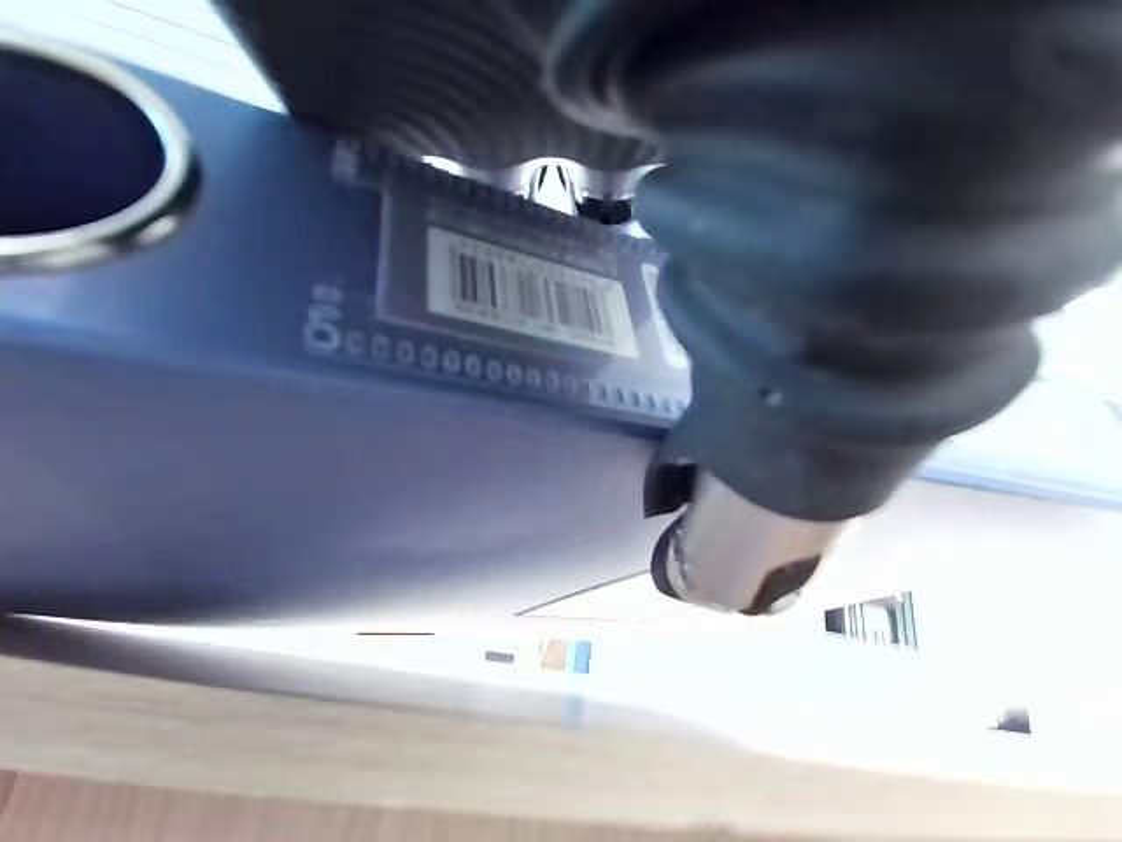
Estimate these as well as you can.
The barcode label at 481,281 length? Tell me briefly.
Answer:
The true length of the barcode label at 481,281, not its pixel size, is 1.3 inches.
